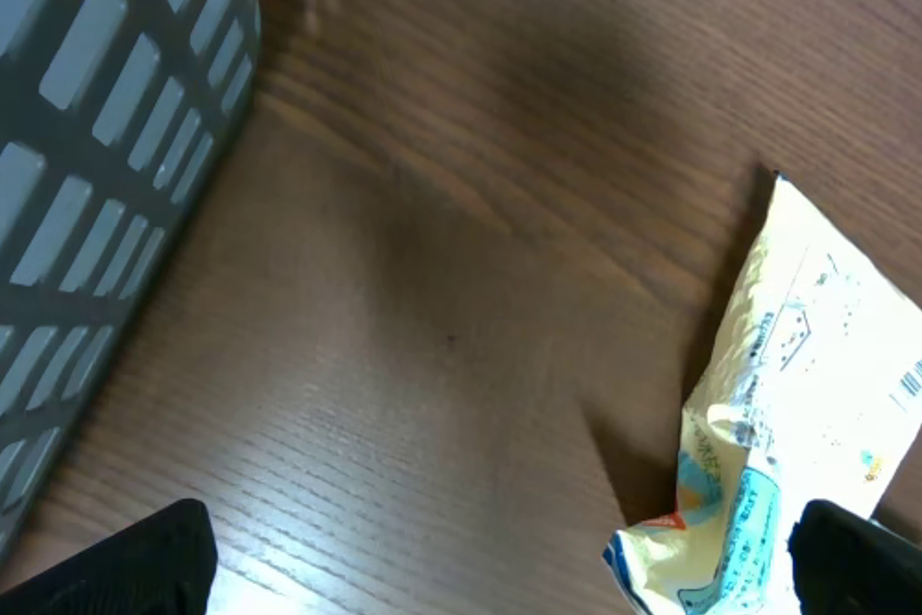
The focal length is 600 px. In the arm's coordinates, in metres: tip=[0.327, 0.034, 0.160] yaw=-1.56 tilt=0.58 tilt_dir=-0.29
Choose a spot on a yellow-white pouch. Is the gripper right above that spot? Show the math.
Yellow-white pouch: at (832, 368)
Spot straight below the gripper: (418, 435)
Error right in the image ≈ 0.166 m
Error up in the image ≈ 0.031 m
Image right, in the arm's axes = (cos(yaw), sin(yaw)) = (cos(-1.56), sin(-1.56)) = (0.011, -1.000)
Image up, in the arm's axes = (-sin(yaw), cos(yaw)) = (1.000, 0.011)
Move = error right × image right + error up × image up = 0.166 × (0.011, -1.000) + 0.031 × (1.000, 0.011) = (0.033, -0.166) m
Goal = tip + move = (0.327, 0.034) + (0.033, -0.166) = (0.360, -0.132) m
Length of the move = √(0.033² + (-0.166)²) = 0.169 m
Lined up (within 0.02 m)? 0.169 ≥ 0.02, so no
